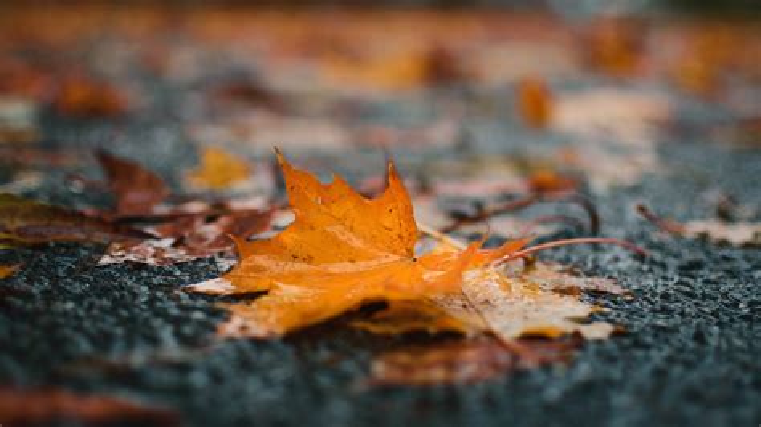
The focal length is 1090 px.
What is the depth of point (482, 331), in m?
0.312
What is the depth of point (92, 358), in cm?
29.2
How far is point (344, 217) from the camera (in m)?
0.340
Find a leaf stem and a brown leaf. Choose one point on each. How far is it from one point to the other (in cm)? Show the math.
Leaf stem: pixel (569, 243), depth ≈ 37.8 cm
Brown leaf: pixel (464, 361), depth ≈ 29.8 cm
Offset across the image ≈ 5.2 cm
Depth offset = 37.8 − 29.8 = 8.0 cm
Distance = √(offset across the image² + depth offset²) = √(5.2² + 8.0²) = 9.5 cm
